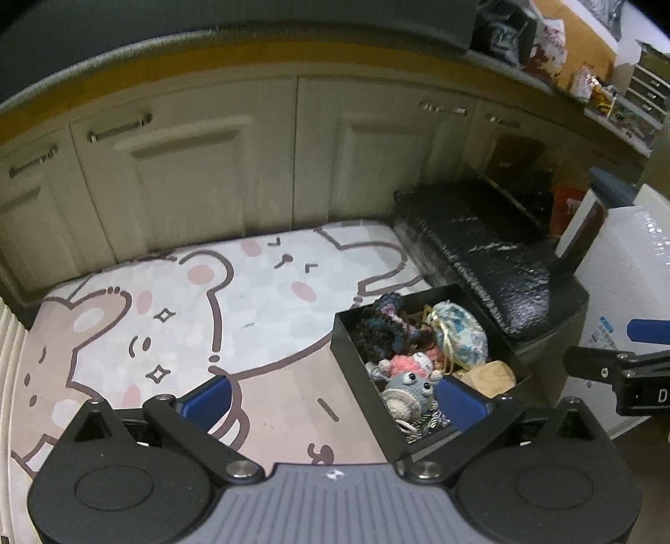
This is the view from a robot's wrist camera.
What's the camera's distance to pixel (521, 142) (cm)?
55.3
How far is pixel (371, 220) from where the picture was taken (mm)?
608
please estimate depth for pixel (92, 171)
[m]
0.335
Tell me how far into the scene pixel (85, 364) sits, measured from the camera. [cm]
34.2
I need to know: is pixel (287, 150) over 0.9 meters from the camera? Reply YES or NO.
NO
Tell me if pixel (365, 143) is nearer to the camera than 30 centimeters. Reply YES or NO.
NO
